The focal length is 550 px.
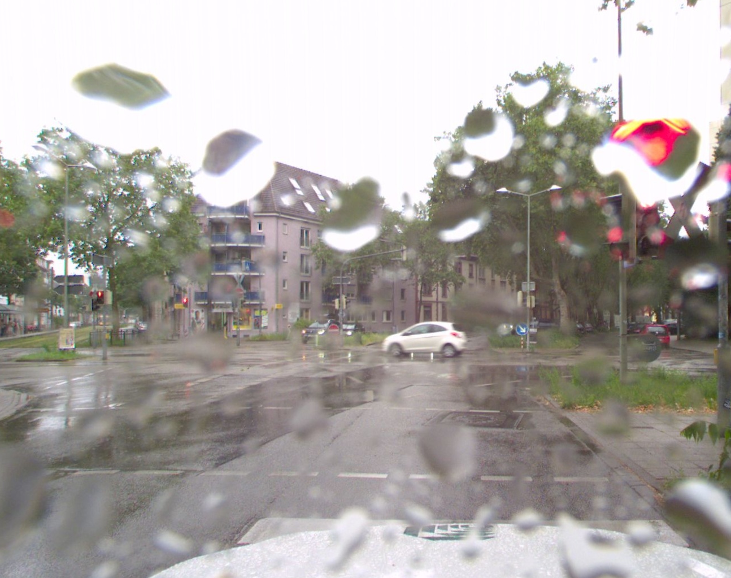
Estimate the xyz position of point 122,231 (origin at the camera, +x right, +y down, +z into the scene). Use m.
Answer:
(-17.46, -4.08, 43.51)

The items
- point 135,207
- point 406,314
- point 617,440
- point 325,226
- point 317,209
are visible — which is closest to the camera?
point 617,440

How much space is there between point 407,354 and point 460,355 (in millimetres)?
2268

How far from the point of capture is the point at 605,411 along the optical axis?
8.36m

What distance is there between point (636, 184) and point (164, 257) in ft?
113

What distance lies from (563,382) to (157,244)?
33.9 meters

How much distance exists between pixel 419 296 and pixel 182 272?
38.5m

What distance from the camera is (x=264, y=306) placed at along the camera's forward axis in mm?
55371

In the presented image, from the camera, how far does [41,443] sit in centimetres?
734

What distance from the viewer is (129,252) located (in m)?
38.5

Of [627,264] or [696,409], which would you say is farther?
[696,409]

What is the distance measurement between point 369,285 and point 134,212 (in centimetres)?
3272

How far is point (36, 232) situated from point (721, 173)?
35365 millimetres

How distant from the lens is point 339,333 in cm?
3047

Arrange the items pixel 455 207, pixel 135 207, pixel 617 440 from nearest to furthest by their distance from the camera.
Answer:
pixel 617 440 → pixel 455 207 → pixel 135 207

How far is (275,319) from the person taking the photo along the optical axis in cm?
5518

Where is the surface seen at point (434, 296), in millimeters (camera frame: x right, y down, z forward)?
(10009, 1126, 76155)

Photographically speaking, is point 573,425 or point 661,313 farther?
point 573,425

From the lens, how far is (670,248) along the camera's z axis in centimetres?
656

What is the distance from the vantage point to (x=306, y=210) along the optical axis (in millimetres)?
59225

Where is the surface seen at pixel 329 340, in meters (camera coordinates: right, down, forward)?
(-1.81, 2.86, 30.59)

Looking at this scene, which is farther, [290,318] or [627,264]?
[290,318]

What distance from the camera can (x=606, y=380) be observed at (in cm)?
1080
